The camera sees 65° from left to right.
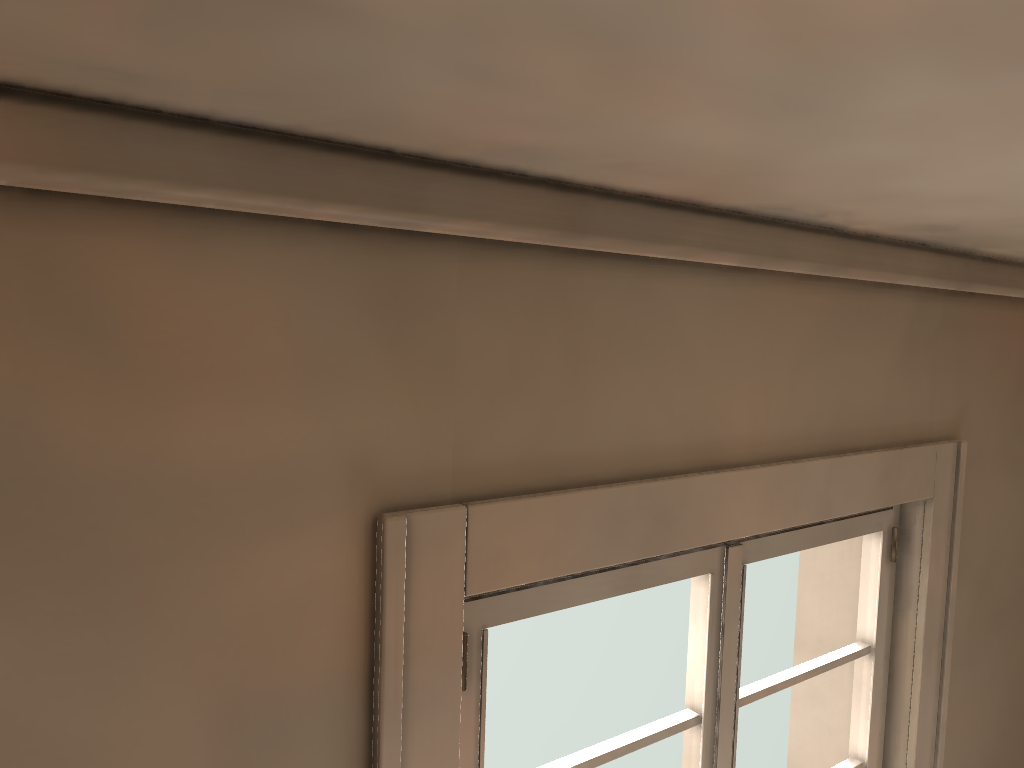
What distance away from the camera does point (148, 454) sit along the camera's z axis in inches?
35.69

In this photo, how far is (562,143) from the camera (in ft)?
3.041

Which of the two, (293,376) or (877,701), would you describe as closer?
(293,376)

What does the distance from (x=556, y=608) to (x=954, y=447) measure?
4.165ft

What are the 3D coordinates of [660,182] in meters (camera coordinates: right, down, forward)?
(0.213, -0.289, 1.153)

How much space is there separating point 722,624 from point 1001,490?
3.871ft

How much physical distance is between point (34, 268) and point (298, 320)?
0.942ft

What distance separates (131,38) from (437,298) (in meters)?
0.554

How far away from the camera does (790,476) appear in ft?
5.330

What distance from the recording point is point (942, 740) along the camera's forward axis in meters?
2.114

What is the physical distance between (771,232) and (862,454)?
2.033ft

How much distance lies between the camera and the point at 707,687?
1.632 metres

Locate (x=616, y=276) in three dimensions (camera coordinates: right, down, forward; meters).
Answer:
(0.172, -0.176, 1.321)

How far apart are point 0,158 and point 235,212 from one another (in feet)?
0.807

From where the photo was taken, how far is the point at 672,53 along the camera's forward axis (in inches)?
24.12

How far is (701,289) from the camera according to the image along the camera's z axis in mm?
1450

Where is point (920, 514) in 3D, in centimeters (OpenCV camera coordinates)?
(103.1, 32.9, 203.1)

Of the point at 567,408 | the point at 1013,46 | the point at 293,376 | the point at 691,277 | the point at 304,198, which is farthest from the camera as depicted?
the point at 691,277

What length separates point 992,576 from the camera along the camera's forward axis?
230.4 cm

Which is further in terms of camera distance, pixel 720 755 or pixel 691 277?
pixel 720 755

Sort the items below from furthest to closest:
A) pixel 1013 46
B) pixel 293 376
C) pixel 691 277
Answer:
pixel 691 277, pixel 293 376, pixel 1013 46

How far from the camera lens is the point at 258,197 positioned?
2.954 ft

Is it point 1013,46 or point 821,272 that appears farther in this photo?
point 821,272
